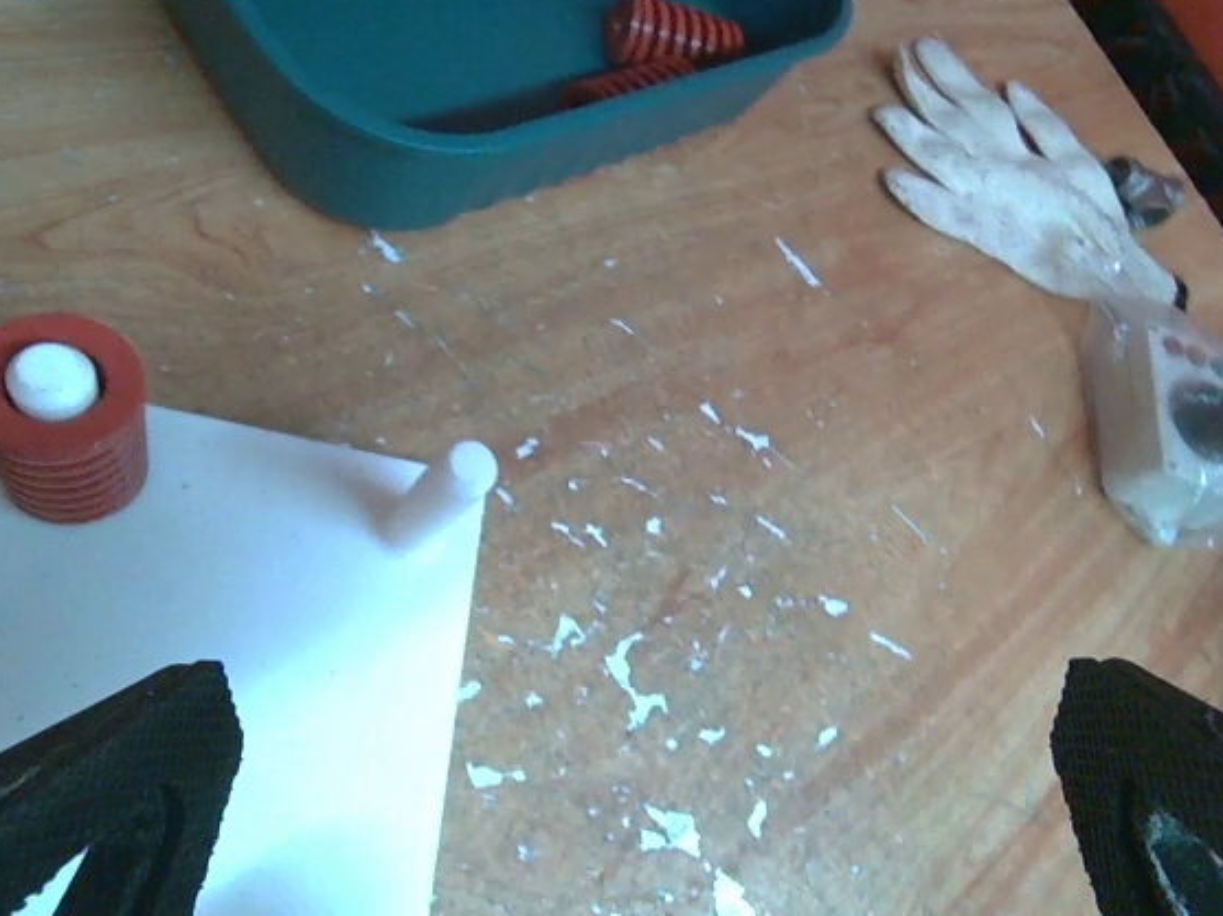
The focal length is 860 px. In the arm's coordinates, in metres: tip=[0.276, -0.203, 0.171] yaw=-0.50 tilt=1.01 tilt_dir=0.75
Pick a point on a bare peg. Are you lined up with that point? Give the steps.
Bare peg: at (442, 488)
Spot straight below the gripper: (386, 777)
Error right in the image ≈ -0.006 m (measured parallel to the ground, though from here the point appears right of the landing spot)
Error up in the image ≈ 0.055 m
Image right, in the arm's axes = (cos(yaw), sin(yaw)) = (cos(-0.50), sin(-0.50)) = (0.878, -0.479)
Image up, in the arm's axes = (-sin(yaw), cos(yaw)) = (0.479, 0.878)
Move = error right * image right + error up * image up = -0.006 * (0.878, -0.479) + 0.055 * (0.479, 0.878) = (0.021, 0.051) m
Goal = tip + move = (0.276, -0.203) + (0.021, 0.051) = (0.297, -0.152) m
Length of the move = sqrt(0.021^2 + 0.051^2) = 0.055 m
Lined up (within 0.02 m)? 0.055 >= 0.02, so no
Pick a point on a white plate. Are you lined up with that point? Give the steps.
White plate: at (205, 609)
Spot straight below the gripper: (386, 777)
Error right in the image ≈ -0.048 m
Error up in the image ≈ 0.035 m
Image right, in the arm's axes = (cos(yaw), sin(yaw)) = (cos(-0.50), sin(-0.50)) = (0.878, -0.479)
Image up, in the arm's axes = (-sin(yaw), cos(yaw)) = (0.479, 0.878)
Move = error right * image right + error up * image up = -0.048 * (0.878, -0.479) + 0.035 * (0.479, 0.878) = (-0.025, 0.054) m
Goal = tip + move = (0.276, -0.203) + (-0.025, 0.054) = (0.251, -0.149) m
Length of the move = sqrt((-0.025)^2 + 0.054^2) = 0.060 m
Lined up (within 0.02 m)? 0.060 >= 0.02, so no
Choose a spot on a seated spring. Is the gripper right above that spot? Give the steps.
Seated spring: at (55, 422)
Spot straight below the gripper: (386, 777)
Error right in the image ≈ -0.080 m
Error up in the image ≈ 0.054 m
Image right, in the arm's axes = (cos(yaw), sin(yaw)) = (cos(-0.50), sin(-0.50)) = (0.878, -0.479)
Image up, in the arm's axes = (-sin(yaw), cos(yaw)) = (0.479, 0.878)
Move = error right * image right + error up * image up = -0.080 * (0.878, -0.479) + 0.054 * (0.479, 0.878) = (-0.044, 0.086) m
Goal = tip + move = (0.276, -0.203) + (-0.044, 0.086) = (0.232, -0.117) m
Length of the move = sqrt((-0.044)^2 + 0.086^2) = 0.097 m
Lined up (within 0.02 m)? 0.097 >= 0.02, so no
